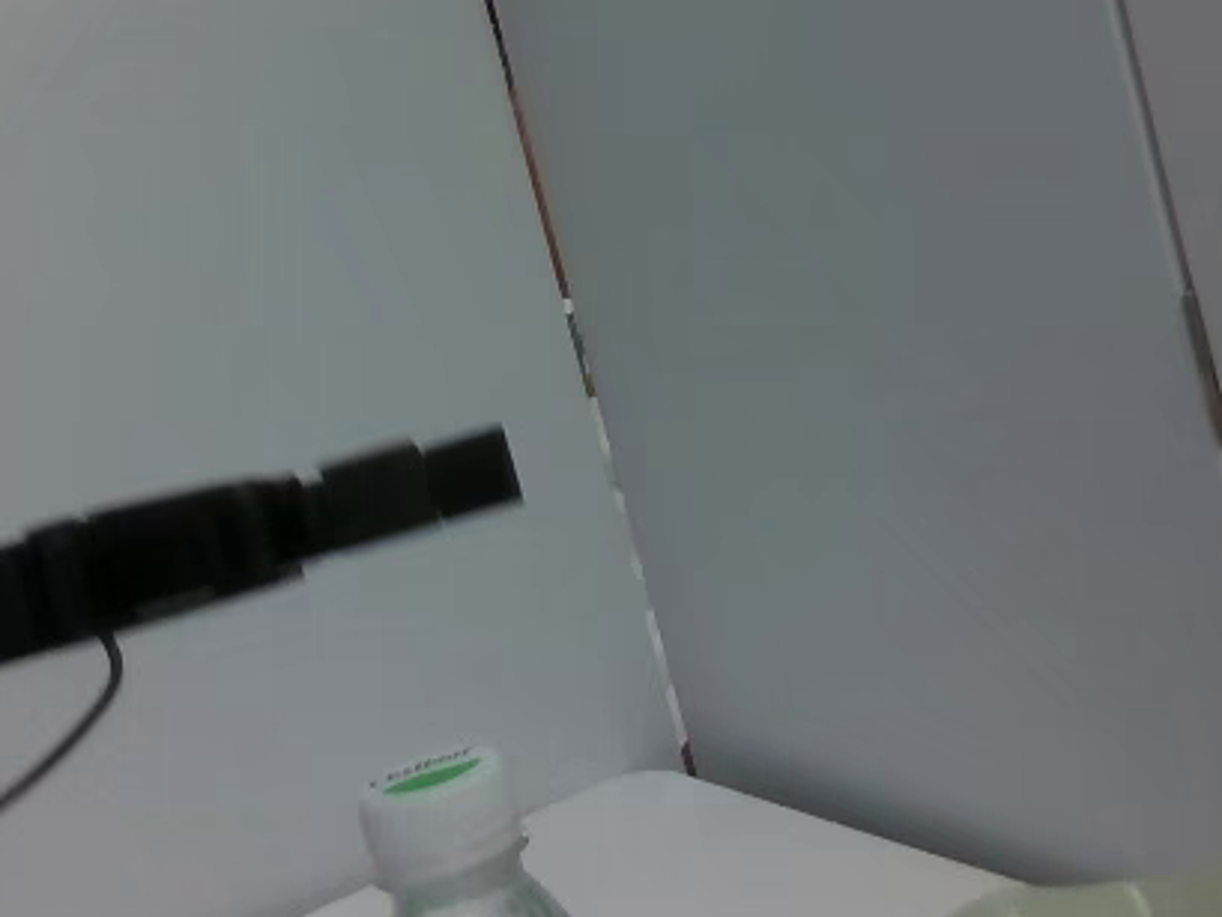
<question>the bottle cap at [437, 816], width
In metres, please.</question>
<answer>0.030</answer>
